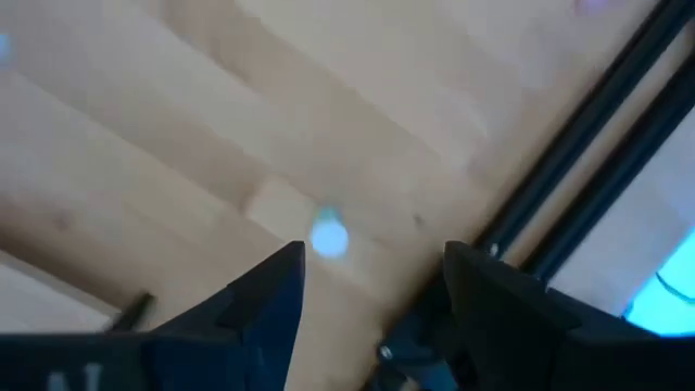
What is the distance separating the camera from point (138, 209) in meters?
0.299

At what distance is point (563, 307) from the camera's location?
6.3 cm

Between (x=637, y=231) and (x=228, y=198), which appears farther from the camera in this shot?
(x=637, y=231)

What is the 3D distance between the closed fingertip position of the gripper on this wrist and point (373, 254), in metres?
0.218

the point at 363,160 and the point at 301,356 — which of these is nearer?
the point at 363,160

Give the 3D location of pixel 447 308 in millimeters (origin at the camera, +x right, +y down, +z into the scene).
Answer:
(87, 98, 297)

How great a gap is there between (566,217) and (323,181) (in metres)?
0.225

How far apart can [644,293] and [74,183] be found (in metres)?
0.541

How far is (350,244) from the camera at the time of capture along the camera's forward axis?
319 mm

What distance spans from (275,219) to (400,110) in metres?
0.144

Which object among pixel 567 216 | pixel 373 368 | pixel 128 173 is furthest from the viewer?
pixel 373 368

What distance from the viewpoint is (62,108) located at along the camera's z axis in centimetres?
27.9

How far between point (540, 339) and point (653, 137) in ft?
1.124

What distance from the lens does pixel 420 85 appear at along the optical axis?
11.65 inches

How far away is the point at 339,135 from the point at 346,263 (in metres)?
0.116

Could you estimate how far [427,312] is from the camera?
312mm

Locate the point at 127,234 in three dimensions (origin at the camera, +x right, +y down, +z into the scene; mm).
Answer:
(-190, 35, 302)

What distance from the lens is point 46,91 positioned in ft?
0.904

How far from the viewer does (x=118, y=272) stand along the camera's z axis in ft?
1.012

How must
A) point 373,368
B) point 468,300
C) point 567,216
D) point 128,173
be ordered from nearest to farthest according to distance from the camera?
point 468,300, point 128,173, point 567,216, point 373,368

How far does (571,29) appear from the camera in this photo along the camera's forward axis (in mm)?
296

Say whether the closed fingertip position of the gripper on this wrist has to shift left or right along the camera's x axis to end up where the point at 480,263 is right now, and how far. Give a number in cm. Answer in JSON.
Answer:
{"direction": "right", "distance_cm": 2.3}

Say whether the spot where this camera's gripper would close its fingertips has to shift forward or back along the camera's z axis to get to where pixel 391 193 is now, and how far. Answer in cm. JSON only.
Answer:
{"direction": "forward", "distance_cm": 20.4}

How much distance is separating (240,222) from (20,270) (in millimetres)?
161

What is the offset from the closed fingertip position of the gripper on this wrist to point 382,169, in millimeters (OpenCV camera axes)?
(22, -39, 199)

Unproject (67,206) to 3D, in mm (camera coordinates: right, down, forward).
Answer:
(-236, 11, 294)

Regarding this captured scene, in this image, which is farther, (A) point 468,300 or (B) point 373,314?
(B) point 373,314
